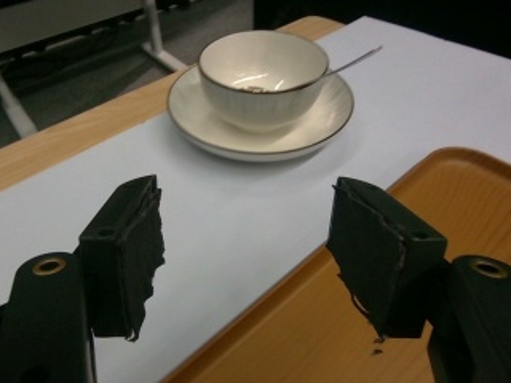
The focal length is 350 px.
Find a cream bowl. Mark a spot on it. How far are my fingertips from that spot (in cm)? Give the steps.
Where the fingertips would meet: at (245, 211), depth ≈ 11.2 cm
Cream bowl: at (262, 67), depth ≈ 35.2 cm
Ahead = object depth - fingertip depth = 35.2 - 11.2 = 24.0 cm
Right of the fingertips ≈ 4.1 cm
Down from the fingertips ≈ -13.2 cm
Straight-line distance = sqrt(ahead^2 + right^2 + down^2) = sqrt(24.0^2 + 4.1^2 + (-13.2)^2) = 27.7 cm
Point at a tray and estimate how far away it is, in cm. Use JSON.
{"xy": [299, 339], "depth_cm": 20.8}
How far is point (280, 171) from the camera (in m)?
0.31
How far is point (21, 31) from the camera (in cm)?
139.1
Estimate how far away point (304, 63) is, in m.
0.33
